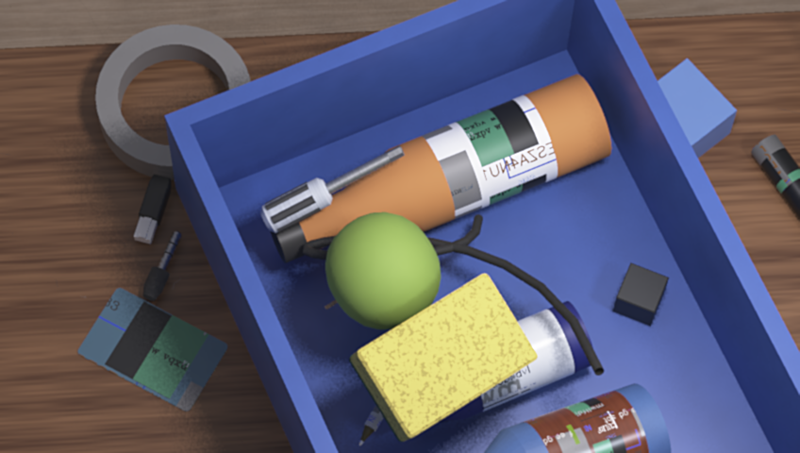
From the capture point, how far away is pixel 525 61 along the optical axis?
190.6 centimetres

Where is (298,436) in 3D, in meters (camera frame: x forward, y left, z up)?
(1.742, 0.064, -0.132)

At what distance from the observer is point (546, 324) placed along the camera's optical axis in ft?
5.886

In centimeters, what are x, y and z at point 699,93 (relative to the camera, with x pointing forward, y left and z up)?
(186.7, -20.2, 9.0)

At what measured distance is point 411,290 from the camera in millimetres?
1735

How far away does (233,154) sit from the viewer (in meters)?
1.835

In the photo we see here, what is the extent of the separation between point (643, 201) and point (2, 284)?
0.436 meters

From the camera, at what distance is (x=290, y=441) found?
180.3cm

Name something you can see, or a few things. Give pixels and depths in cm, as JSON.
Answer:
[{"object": "plug", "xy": [160, 272], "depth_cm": 184.1}, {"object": "block", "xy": [641, 294], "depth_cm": 182.1}]

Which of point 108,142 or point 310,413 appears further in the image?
point 108,142

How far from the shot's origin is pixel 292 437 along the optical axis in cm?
177.7

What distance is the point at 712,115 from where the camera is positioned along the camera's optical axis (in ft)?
6.106

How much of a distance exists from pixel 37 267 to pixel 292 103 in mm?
211

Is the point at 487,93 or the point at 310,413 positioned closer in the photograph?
the point at 310,413

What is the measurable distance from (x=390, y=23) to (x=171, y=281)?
109.5 cm

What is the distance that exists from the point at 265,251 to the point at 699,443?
1.038 ft

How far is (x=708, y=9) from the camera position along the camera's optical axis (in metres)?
2.920

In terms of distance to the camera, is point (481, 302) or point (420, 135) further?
point (420, 135)
